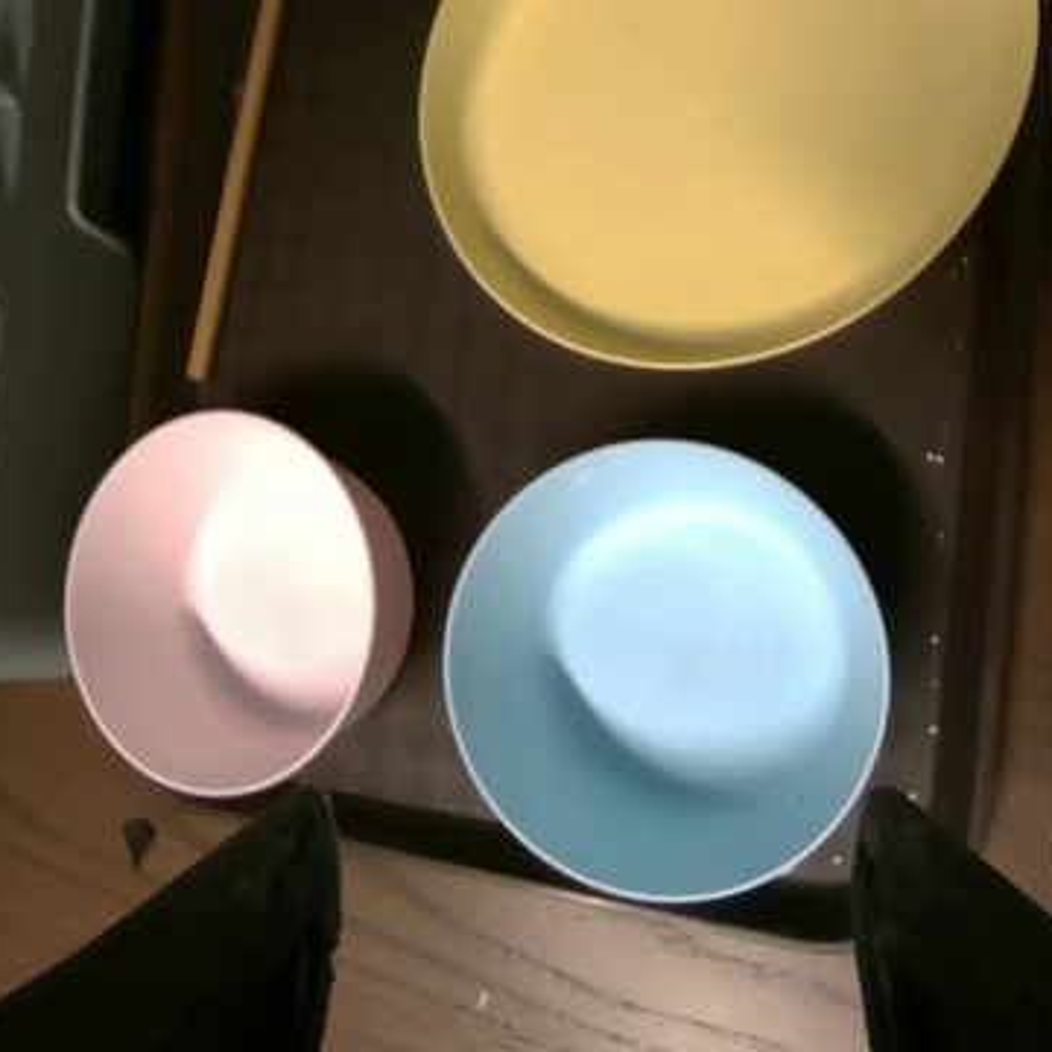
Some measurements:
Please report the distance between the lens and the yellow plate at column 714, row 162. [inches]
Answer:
Maybe 11.7 in.
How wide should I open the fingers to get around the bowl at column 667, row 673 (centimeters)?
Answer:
Best guess: 11.9 cm.
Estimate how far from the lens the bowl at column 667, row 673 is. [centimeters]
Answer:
29.2 cm or so.
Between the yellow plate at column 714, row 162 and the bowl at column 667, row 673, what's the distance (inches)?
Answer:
Looks like 6.3 in.
